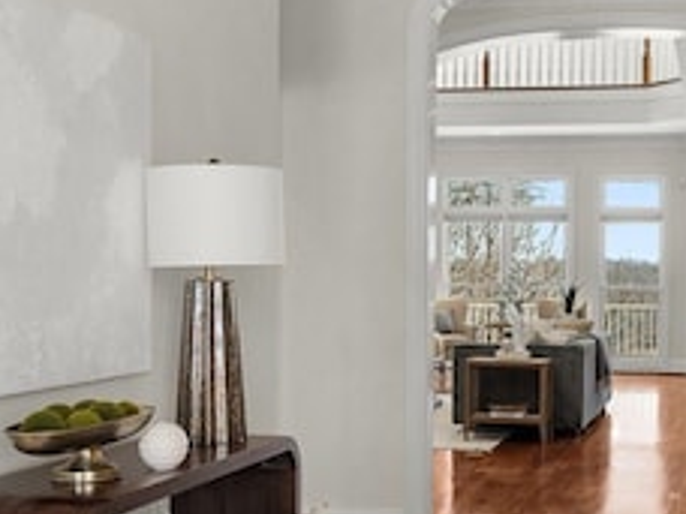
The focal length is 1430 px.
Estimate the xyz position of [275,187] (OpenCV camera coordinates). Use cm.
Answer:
(-18, -18, 374)

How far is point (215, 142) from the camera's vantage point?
4.43 m

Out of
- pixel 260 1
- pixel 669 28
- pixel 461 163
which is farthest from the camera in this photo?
pixel 461 163

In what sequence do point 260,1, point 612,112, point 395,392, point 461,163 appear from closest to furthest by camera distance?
point 260,1 → point 395,392 → point 612,112 → point 461,163

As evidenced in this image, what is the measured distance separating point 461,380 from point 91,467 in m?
7.55

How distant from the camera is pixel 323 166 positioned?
6.35 meters

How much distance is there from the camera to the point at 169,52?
4.07 metres

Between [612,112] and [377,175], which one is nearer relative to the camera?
[377,175]

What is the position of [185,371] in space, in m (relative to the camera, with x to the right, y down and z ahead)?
(-0.41, 0.30, 3.75)

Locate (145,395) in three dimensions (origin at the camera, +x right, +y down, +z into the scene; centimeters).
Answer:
(-54, 38, 398)

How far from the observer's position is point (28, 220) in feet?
10.4

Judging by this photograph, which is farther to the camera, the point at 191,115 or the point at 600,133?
the point at 600,133

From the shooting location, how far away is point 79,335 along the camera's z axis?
344cm

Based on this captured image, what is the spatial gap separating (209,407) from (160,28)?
1.08 m

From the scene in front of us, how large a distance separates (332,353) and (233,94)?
6.68ft

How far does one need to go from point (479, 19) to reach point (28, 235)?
585cm

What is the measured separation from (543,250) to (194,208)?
13.3 m

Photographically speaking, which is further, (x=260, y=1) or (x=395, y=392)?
(x=395, y=392)

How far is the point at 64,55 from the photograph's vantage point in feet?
10.9

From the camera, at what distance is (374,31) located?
6.29 metres

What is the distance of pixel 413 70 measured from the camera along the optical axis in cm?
625

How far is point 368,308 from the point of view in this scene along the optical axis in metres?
6.29

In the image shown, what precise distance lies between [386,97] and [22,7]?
325 cm
